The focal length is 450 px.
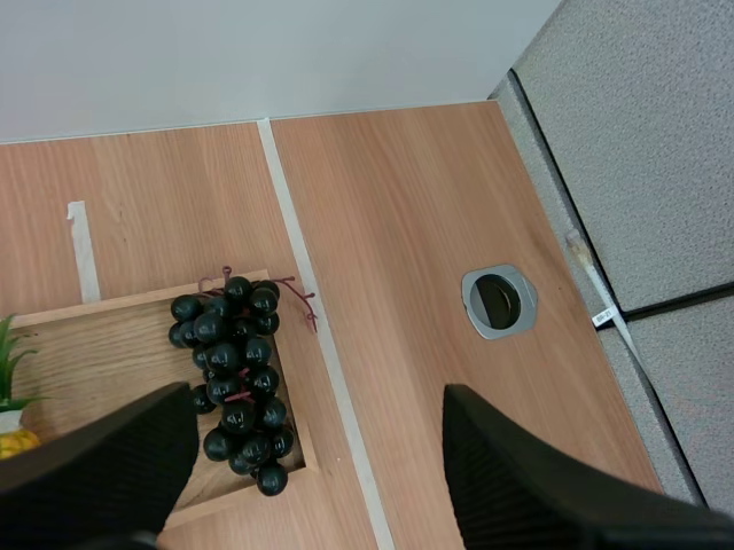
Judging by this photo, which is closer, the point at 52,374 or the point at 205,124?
the point at 52,374

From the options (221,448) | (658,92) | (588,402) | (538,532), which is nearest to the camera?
(538,532)

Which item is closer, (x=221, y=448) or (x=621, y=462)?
(x=221, y=448)

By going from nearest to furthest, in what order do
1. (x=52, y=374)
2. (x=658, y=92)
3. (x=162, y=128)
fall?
(x=52, y=374) < (x=658, y=92) < (x=162, y=128)

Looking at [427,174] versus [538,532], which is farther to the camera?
[427,174]

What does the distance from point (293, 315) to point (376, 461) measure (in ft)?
0.45

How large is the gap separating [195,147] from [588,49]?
36.1cm

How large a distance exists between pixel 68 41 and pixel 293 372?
0.27 meters

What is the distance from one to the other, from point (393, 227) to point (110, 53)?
26.0 centimetres

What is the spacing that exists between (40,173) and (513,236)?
0.43 m

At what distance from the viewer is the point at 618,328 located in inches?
16.81

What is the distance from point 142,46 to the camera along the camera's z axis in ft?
1.01

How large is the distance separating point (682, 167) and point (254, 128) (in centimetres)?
36.6

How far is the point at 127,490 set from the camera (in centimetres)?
8.5

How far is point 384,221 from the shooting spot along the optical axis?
0.43 meters

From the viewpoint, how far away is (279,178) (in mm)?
410

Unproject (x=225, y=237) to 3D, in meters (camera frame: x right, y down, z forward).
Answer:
(-0.123, -0.036, 0.378)

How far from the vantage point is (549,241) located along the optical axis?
0.47m

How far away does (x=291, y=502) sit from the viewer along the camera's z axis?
0.33 m

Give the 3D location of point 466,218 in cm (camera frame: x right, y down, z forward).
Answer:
(9.8, -6.3, 45.3)

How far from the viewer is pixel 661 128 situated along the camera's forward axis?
0.35 m

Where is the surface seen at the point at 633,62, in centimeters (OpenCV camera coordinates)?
(21.4, -17.7, 35.7)

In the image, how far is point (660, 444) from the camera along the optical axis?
0.42 metres
